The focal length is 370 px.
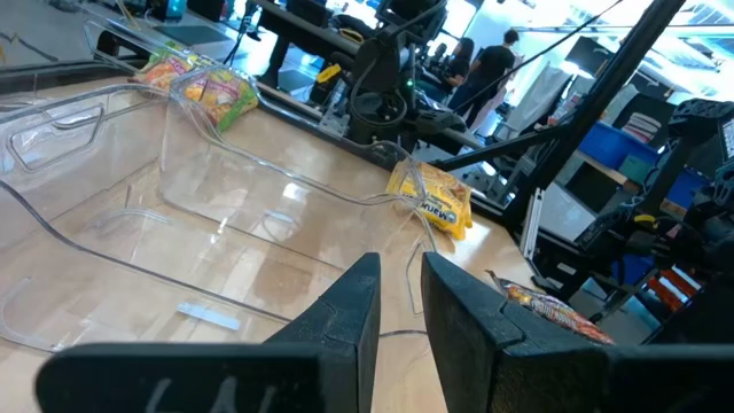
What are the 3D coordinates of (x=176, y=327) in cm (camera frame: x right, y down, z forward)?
(-12.9, 7.8, 24.4)

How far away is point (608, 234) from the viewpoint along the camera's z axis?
0.81 metres

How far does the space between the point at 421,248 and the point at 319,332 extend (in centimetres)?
46.2

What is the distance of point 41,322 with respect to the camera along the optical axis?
209 mm

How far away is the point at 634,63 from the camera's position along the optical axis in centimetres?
62.6

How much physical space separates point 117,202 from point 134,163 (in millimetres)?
75

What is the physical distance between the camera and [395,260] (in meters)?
0.46

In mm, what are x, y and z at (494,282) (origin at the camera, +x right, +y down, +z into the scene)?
(178, 103, 529)

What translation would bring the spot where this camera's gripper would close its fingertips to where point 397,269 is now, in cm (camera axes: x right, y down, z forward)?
(2.2, 5.1, 33.3)

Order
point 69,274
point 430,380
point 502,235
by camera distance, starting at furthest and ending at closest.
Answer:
1. point 502,235
2. point 430,380
3. point 69,274

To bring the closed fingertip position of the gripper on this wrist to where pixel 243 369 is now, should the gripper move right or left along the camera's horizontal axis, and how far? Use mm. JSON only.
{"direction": "left", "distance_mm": 22}

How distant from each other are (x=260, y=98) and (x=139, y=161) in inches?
14.20

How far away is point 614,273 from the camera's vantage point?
0.91 metres

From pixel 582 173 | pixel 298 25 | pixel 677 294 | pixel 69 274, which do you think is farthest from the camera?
pixel 677 294

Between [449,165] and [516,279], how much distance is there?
26.3 centimetres

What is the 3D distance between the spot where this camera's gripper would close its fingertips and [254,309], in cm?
21.3

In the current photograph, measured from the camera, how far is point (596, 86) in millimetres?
656

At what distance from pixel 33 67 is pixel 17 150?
0.16 metres

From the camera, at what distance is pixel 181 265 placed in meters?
0.29

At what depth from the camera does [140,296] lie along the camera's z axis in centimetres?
25.1

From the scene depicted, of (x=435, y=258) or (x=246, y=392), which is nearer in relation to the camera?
(x=246, y=392)

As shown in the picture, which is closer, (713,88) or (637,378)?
(637,378)

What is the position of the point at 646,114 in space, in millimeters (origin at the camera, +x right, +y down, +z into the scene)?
(2085, -727, 2775)

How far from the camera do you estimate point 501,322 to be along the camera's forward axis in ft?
0.21

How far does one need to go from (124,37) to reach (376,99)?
0.41m

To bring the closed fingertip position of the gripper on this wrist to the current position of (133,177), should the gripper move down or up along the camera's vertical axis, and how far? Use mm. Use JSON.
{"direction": "up", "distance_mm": 51}

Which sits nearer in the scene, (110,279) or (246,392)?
(246,392)
